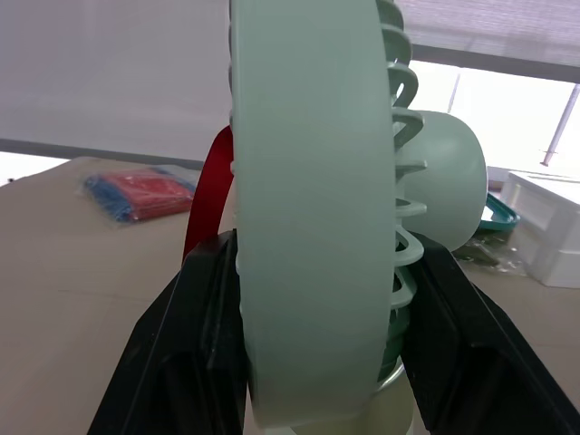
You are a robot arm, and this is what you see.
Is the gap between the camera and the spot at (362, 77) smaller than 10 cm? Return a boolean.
True
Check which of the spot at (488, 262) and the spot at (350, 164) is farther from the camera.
The spot at (488, 262) lies farther out.
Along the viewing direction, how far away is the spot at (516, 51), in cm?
That's 72.7 cm.
